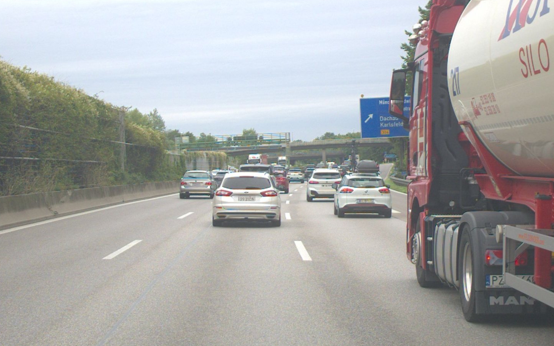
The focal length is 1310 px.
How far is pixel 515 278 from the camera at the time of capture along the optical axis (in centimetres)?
1157

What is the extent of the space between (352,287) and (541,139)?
6.08m

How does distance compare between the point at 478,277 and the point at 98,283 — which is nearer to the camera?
the point at 478,277

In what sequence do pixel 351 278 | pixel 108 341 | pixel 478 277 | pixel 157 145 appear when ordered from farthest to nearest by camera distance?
pixel 157 145 → pixel 351 278 → pixel 478 277 → pixel 108 341

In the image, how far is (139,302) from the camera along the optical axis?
14827 mm

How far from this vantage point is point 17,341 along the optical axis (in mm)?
11492

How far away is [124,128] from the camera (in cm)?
6151

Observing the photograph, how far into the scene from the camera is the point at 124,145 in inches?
2505

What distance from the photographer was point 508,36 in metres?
11.4

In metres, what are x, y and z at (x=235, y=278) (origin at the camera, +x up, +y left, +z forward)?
(-1.45, 0.58, 18.06)

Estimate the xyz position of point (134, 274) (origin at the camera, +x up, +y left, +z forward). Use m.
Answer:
(-1.43, 2.02, 18.61)

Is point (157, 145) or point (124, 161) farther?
point (157, 145)

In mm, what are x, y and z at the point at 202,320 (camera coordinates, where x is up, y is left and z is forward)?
(-1477, 744, 13136)

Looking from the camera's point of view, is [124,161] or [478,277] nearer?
[478,277]

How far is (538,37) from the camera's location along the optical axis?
1015cm

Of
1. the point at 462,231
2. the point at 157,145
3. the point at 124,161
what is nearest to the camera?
the point at 462,231

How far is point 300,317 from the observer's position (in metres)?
13.4

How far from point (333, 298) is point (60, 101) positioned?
31.3 meters

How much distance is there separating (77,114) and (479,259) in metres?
36.4

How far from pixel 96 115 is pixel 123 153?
778 centimetres

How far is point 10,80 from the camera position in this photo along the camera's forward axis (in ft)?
118

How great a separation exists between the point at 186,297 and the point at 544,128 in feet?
19.4

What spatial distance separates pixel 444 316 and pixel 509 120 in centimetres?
257
